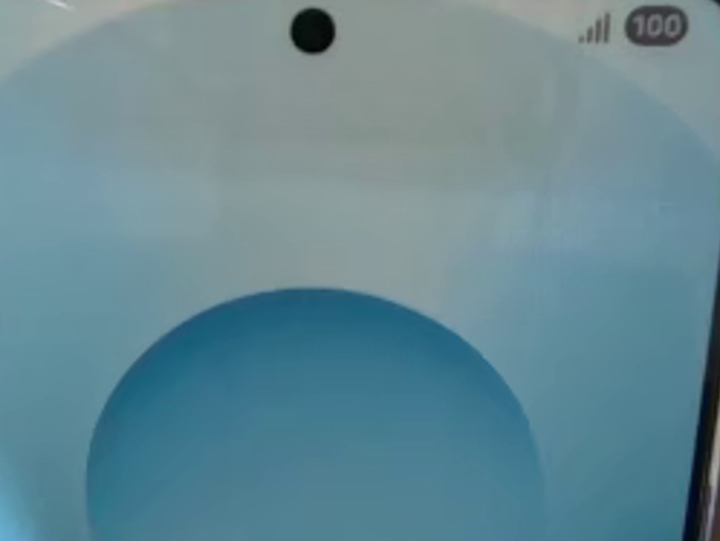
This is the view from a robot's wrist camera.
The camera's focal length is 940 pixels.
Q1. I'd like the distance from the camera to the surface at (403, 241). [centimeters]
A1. 7.5 centimeters

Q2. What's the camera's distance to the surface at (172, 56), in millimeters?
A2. 71 millimeters

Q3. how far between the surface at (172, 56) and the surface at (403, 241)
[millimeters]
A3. 23 millimeters

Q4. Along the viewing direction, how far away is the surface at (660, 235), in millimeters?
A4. 75 millimeters

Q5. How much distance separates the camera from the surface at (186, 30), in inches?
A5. 2.8 inches

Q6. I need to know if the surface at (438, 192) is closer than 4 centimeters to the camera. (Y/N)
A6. N

